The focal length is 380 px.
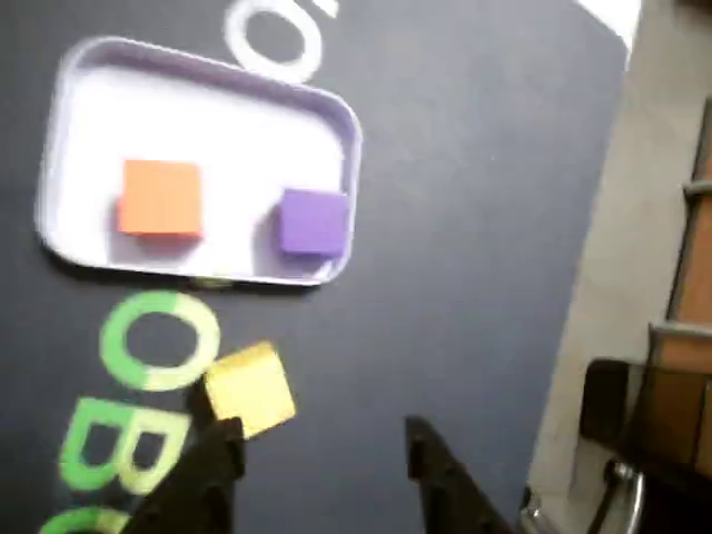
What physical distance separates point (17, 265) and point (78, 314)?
0.03 meters

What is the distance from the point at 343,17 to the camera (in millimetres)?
177

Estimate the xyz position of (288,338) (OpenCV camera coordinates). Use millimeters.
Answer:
(-29, 30, 175)

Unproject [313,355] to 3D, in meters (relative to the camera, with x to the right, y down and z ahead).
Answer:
(-0.019, 0.039, 0.179)

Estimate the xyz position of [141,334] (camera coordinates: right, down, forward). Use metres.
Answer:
(-0.085, 0.025, 0.155)

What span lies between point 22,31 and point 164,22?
49 millimetres

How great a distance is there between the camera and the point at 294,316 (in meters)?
0.17

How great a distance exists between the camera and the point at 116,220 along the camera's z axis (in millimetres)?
150

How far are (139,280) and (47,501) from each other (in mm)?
93

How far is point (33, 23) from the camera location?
13.4cm

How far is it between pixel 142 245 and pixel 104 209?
0.02 metres

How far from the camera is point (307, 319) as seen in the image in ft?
0.58

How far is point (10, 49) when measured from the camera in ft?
0.43

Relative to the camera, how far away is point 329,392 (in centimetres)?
18.3

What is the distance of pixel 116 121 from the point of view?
5.79 inches

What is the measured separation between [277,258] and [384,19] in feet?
0.41

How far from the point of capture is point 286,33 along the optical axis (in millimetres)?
169

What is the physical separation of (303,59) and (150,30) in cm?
6.1
